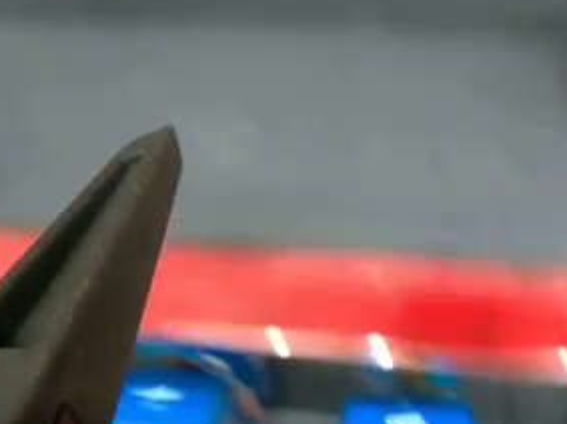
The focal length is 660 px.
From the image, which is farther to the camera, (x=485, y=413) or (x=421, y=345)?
(x=485, y=413)

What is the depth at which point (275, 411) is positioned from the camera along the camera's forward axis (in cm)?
61.5

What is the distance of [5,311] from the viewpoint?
8.8 centimetres

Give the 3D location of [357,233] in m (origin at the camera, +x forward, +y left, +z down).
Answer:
(0.257, -0.030, 0.008)

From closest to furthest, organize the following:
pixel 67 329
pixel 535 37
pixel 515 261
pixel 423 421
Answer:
pixel 67 329 < pixel 515 261 < pixel 535 37 < pixel 423 421

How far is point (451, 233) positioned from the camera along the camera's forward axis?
0.248 meters

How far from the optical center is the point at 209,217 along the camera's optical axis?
276 millimetres

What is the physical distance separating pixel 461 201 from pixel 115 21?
227 mm

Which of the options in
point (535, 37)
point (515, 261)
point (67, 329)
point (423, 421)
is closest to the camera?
point (67, 329)

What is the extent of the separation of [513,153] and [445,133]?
0.032 metres

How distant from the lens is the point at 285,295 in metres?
0.267

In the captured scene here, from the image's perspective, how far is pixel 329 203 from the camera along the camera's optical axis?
0.269 meters

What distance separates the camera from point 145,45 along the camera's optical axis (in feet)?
1.172

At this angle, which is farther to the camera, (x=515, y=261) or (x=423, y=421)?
(x=423, y=421)

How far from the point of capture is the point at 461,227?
0.249m

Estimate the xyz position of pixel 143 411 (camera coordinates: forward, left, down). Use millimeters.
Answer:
(513, 100, 146)

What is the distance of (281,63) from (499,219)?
142 mm

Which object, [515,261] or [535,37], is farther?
[535,37]

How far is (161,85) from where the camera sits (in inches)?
13.18

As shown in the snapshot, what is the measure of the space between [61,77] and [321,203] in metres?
0.164

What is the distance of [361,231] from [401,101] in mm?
76

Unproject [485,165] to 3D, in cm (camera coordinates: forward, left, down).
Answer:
(26.6, -8.5, -2.0)

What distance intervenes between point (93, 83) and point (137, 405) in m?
0.269
